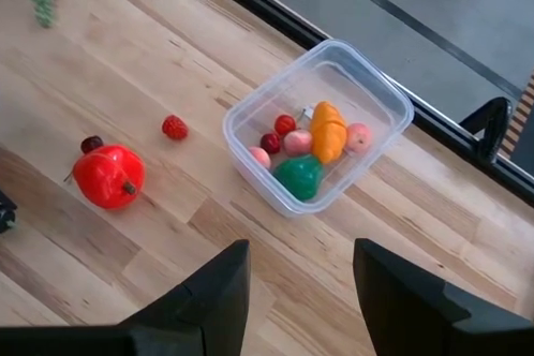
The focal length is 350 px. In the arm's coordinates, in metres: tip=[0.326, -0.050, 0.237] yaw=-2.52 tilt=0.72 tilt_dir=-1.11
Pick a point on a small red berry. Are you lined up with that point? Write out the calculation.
Small red berry: pixel (175, 129)
Where the gripper would land if it went straight down: (249, 297)
Error right in the picture ≈ -0.085 m
Error up in the picture ≈ 0.169 m
Picture right, in the arm's axes = (cos(yaw), sin(yaw)) = (cos(-2.52), sin(-2.52)) = (-0.813, -0.582)
Picture up, in the arm's axes = (-sin(yaw), cos(yaw)) = (0.582, -0.813)
Move = error right × picture right + error up × picture up = -0.085 × (-0.813, -0.582) + 0.169 × (0.582, -0.813) = (0.167, -0.088) m
Goal = tip + move = (0.326, -0.050) + (0.167, -0.088) = (0.493, -0.138) m
Length of the move = √(0.167² + (-0.088)²) = 0.189 m
Lined up (within 0.02 m)? 0.189 ≥ 0.02, so no
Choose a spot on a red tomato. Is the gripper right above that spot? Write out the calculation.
Red tomato: pixel (108, 172)
Where the gripper would land if it went straight down: (249, 297)
Error right in the picture ≈ -0.131 m
Error up in the picture ≈ 0.102 m
Picture right, in the arm's axes = (cos(yaw), sin(yaw)) = (cos(-2.52), sin(-2.52)) = (-0.813, -0.582)
Picture up, in the arm's axes = (-sin(yaw), cos(yaw)) = (0.582, -0.813)
Move = error right × picture right + error up × picture up = -0.131 × (-0.813, -0.582) + 0.102 × (0.582, -0.813) = (0.166, -0.007) m
Goal = tip + move = (0.326, -0.050) + (0.166, -0.007) = (0.492, -0.057) m
Length of the move = √(0.166² + (-0.007)²) = 0.166 m
Lined up (within 0.02 m)? 0.166 ≥ 0.02, so no
